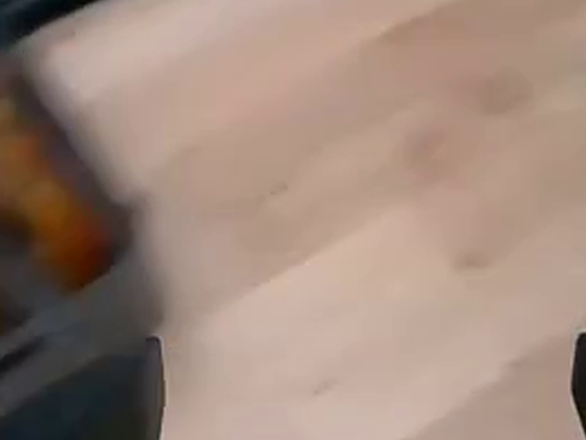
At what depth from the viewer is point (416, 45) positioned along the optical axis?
0.40 metres

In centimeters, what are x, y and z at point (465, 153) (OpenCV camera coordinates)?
(8.6, -3.3, 36.0)

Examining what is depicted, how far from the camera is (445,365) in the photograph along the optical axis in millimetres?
309

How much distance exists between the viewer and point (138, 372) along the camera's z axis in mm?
96

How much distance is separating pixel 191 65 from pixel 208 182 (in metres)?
0.08

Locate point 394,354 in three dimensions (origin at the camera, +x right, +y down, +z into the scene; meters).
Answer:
(0.044, 0.059, 0.312)

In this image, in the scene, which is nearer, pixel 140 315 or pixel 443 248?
pixel 140 315

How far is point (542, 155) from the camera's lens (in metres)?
0.36

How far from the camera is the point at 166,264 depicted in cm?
33.6

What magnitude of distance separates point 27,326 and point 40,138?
92mm

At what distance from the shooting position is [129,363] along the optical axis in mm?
94

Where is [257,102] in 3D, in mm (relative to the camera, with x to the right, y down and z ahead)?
(-19, -61, 379)

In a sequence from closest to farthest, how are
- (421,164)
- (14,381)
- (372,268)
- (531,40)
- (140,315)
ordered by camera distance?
(14,381) → (140,315) → (372,268) → (421,164) → (531,40)

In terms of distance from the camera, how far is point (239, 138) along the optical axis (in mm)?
369

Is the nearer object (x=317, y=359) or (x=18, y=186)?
(x=18, y=186)

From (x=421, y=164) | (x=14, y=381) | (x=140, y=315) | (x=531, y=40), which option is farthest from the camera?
(x=531, y=40)

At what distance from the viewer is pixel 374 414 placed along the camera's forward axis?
30.0cm

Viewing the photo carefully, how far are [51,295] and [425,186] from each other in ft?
0.61

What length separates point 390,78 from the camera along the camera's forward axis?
1.263 ft

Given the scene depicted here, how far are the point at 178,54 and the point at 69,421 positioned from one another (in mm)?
342

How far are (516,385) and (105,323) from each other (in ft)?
0.57

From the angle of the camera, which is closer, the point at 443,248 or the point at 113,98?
the point at 443,248

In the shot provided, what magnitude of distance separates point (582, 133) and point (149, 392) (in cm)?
31.8
